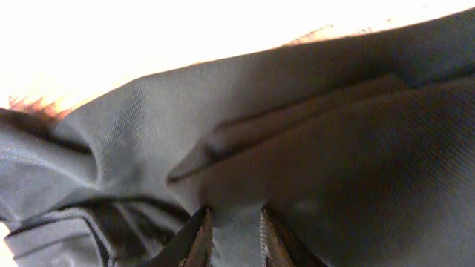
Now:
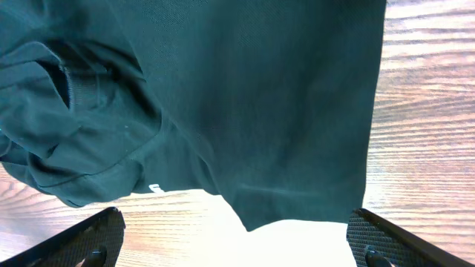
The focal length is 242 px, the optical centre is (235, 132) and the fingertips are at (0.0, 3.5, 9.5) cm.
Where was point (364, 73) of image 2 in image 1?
out of view
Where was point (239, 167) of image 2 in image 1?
out of view
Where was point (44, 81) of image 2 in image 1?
[87, 240]
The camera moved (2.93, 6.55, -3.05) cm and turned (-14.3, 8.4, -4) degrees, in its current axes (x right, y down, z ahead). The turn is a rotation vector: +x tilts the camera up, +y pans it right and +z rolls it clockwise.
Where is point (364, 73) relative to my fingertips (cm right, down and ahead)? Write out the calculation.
Same point in image 1: out of view, so can't triangulate
Depth by eye ≈ 14.4 cm
Right of the camera = (x - centre x) * depth / focal length = (364 - 235) * 14.4 / 242 = 7.7 cm
Down from the camera = (y - centre y) * depth / focal length = (73 - 132) * 14.4 / 242 = -3.5 cm
Offset = (right, down, depth) - fingertips = (7.7, -3.5, 14.4) - (0.0, 3.5, 9.5) = (7.7, -7.0, 4.9) cm
Would closing now pinch that exact spot? no
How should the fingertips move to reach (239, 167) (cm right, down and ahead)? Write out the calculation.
Same point in image 1: out of view, so can't triangulate
Depth by eye ≈ 18.4 cm
Right of the camera = (x - centre x) * depth / focal length = (239 - 235) * 18.4 / 242 = 0.3 cm
Down from the camera = (y - centre y) * depth / focal length = (167 - 132) * 18.4 / 242 = 2.7 cm
Offset = (right, down, depth) - fingertips = (0.3, 2.7, 18.4) - (0.0, 3.5, 9.5) = (0.3, -0.8, 8.9) cm
Would closing now pinch that exact spot? no
